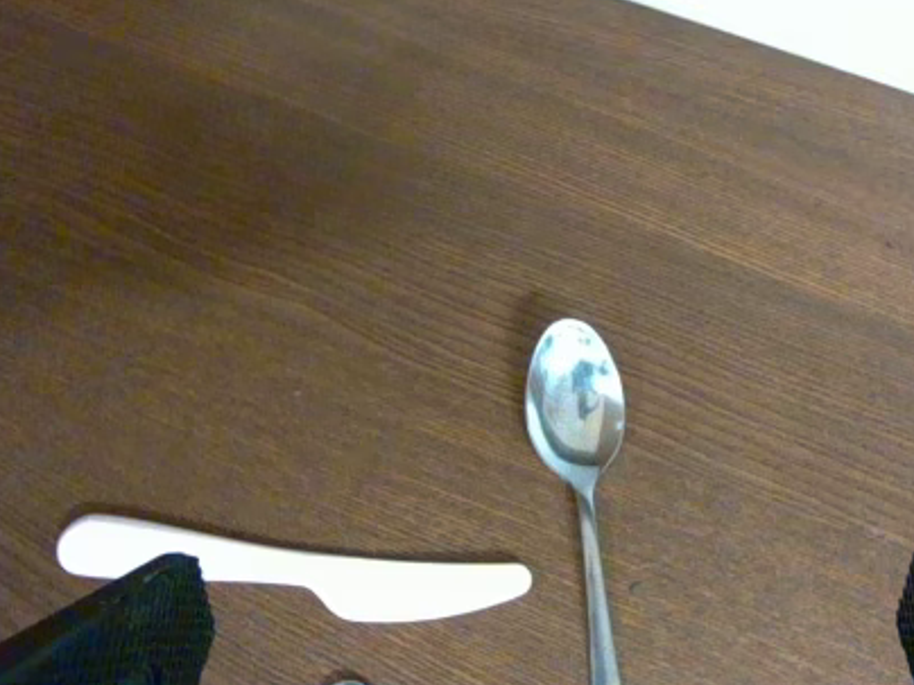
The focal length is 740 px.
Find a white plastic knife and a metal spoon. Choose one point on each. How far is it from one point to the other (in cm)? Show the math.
White plastic knife: at (374, 591), depth ~ 27.4 cm
Metal spoon: at (571, 394), depth ~ 29.5 cm
Difference in the image plane ~ 10.3 cm
Depth difference = 29.5 - 27.4 = 2.1 cm
Total distance = sqrt(difference in the image plane**2 + depth difference**2) = sqrt(10.3**2 + 2.1**2) = 10.5 cm
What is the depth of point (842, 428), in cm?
31.8
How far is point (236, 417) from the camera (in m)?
0.301
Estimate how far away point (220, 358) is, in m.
0.312
